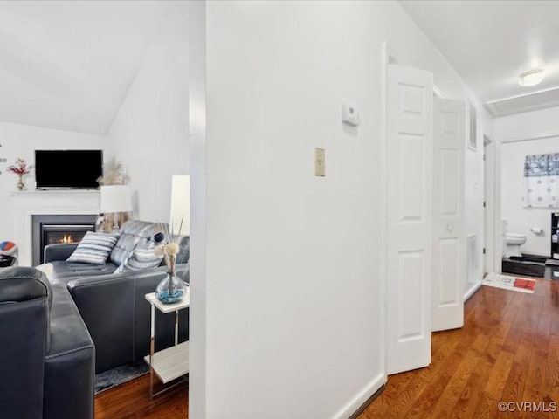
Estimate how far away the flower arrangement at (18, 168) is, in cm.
439.8
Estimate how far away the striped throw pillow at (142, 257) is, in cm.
231.2
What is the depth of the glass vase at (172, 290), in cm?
170.1
